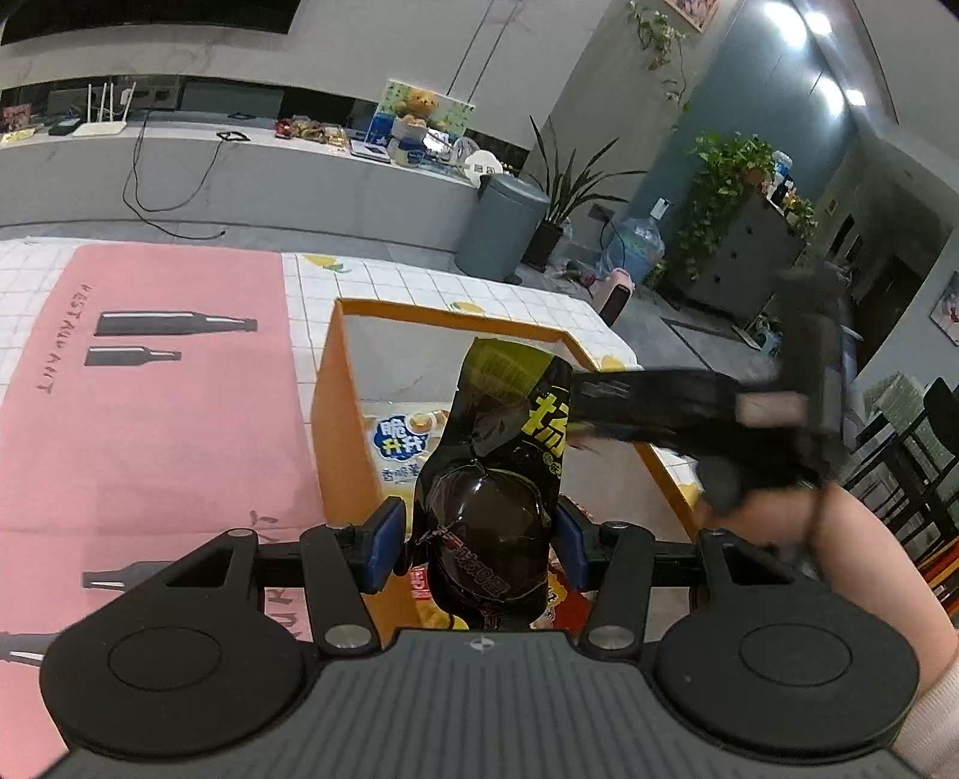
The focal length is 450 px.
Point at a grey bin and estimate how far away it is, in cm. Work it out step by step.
Location: (504, 222)
Edge pixels: (470, 217), (530, 241)
Size in the image = sqrt((530 - 470)^2 + (241 - 217)^2) = 65 px
Real size: about 23.8 cm
Distance = focal length * real size / size in the image = 450 * 23.8 / 65 = 164.8 cm
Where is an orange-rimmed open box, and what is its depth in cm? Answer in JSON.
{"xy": [336, 384], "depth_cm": 26.2}
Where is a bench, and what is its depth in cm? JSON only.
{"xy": [420, 282], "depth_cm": 59.5}
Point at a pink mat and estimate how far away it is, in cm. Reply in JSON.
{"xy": [150, 390], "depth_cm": 29.2}
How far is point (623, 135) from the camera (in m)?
1.861
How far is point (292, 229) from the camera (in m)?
1.389
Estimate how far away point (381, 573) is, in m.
0.105
